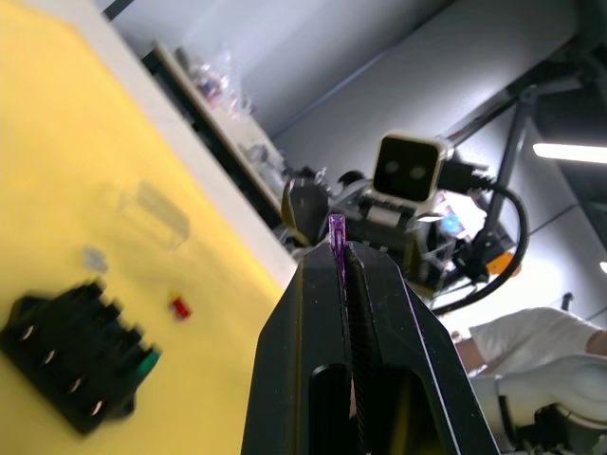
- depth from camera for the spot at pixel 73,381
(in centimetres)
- It's about 17.4 centimetres away.
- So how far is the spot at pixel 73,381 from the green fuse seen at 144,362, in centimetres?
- 3.2 centimetres or so.
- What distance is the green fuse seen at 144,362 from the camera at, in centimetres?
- Close to 19.3 centimetres.
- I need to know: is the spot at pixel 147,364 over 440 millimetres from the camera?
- No
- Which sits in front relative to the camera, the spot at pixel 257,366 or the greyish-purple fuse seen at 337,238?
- The spot at pixel 257,366 is nearer.
